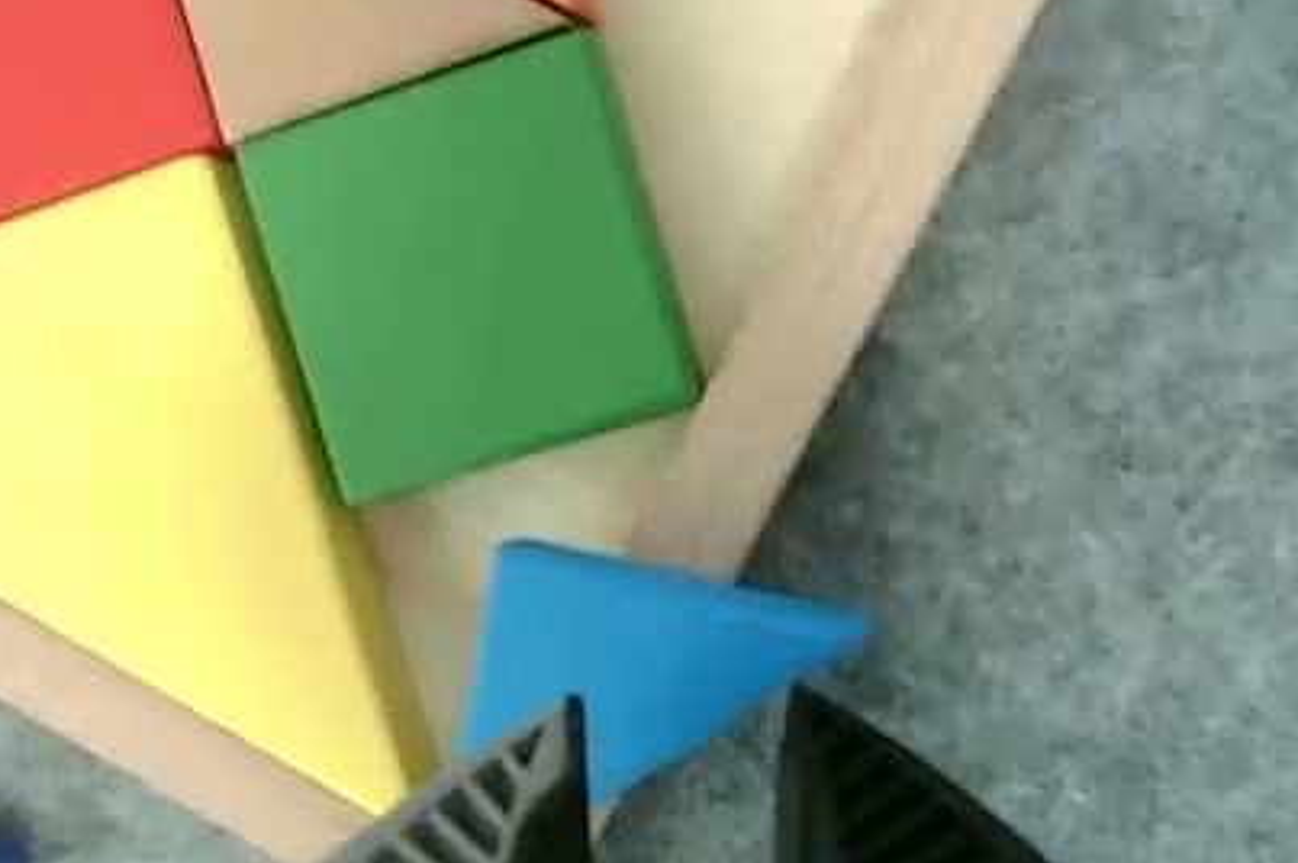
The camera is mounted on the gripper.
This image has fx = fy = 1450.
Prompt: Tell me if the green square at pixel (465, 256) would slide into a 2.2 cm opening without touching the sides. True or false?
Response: False

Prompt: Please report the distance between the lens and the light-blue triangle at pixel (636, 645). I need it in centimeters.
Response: 12.8

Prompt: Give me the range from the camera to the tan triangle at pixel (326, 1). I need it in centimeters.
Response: 13.3

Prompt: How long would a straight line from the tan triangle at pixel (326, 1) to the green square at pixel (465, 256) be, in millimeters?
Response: 26

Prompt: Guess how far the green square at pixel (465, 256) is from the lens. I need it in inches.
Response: 5.2

